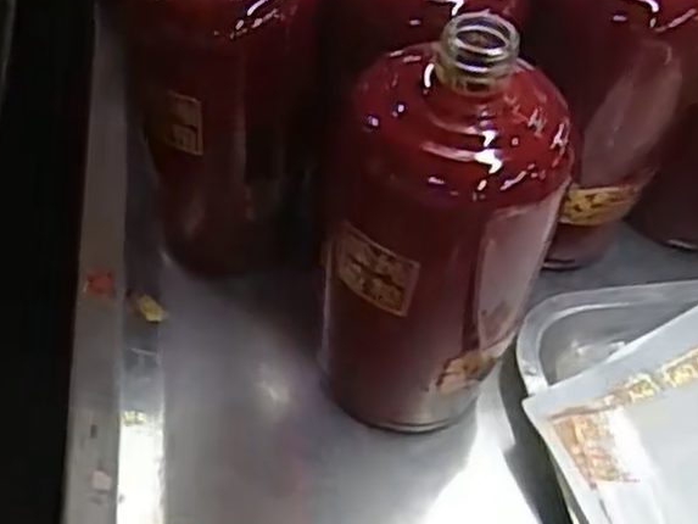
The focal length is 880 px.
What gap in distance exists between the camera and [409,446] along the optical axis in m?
0.408

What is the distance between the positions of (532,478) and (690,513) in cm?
6.3

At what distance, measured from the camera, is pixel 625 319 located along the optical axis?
0.447 metres

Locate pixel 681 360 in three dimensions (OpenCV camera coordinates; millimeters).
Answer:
(151, 44, 443)

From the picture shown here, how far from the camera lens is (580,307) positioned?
44.4cm

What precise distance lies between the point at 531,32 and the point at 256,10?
123 millimetres

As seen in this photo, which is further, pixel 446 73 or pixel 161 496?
pixel 161 496

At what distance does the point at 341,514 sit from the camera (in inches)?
15.05

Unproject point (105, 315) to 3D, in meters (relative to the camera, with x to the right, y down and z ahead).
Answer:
(-0.122, 0.027, 0.427)

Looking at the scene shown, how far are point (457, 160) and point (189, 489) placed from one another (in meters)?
0.191

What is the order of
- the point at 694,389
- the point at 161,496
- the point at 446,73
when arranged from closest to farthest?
the point at 446,73 < the point at 161,496 < the point at 694,389

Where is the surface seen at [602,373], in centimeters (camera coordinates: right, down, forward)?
(11.5, 5.0, 43.8)

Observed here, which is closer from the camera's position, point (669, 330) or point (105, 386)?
point (105, 386)

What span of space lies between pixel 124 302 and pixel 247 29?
0.516 ft

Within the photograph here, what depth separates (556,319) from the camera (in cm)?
43.7

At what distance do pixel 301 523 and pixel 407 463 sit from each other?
55mm

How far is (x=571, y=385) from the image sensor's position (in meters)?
0.427

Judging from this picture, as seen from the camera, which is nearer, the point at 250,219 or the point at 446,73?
the point at 446,73

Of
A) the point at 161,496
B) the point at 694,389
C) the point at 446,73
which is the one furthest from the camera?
the point at 694,389

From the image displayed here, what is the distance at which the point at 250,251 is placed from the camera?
17.60 inches

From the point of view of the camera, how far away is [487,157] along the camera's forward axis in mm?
292

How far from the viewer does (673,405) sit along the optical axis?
42.9 cm

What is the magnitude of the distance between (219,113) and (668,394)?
0.240 meters
